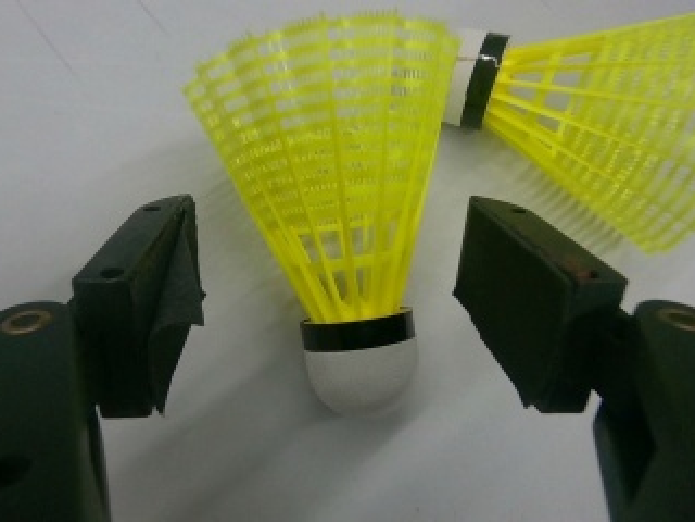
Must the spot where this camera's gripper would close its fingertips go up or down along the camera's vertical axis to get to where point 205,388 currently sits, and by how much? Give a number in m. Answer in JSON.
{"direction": "down", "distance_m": 0.036}

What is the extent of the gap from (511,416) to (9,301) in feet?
0.440

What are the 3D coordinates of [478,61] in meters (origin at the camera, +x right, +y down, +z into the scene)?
(0.035, -0.053, 0.130)

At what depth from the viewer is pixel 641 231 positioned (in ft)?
0.416

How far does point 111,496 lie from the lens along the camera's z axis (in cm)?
10.4

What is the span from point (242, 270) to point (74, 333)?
0.200 ft

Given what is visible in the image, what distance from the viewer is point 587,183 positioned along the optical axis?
129mm

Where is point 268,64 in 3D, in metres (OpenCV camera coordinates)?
(-0.014, -0.036, 0.084)

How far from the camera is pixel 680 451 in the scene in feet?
0.185

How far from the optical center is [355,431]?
0.120 m

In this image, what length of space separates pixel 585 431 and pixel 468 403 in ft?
0.110

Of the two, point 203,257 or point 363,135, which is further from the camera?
point 203,257

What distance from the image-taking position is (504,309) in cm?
9.5

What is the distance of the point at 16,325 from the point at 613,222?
0.456 ft

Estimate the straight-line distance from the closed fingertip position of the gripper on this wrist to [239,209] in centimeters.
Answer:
3.7

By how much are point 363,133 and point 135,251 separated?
1.85 inches

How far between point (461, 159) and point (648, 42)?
5.3 cm

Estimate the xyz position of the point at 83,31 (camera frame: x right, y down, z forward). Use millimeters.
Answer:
(-82, -71, 139)

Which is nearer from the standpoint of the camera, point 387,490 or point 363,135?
point 363,135

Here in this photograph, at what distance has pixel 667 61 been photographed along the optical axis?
11.2cm

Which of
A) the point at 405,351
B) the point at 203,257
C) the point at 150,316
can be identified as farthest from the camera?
the point at 203,257

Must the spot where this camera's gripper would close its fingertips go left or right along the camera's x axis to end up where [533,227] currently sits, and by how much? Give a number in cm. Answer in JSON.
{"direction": "right", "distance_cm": 4.1}

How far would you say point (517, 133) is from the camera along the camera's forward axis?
0.135m

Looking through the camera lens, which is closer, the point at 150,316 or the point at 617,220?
the point at 150,316

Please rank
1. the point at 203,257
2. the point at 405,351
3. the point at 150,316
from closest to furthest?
the point at 150,316
the point at 405,351
the point at 203,257

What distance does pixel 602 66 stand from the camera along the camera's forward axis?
119 millimetres

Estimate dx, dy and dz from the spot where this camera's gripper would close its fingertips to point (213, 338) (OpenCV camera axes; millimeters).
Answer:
(-30, 25, 12)
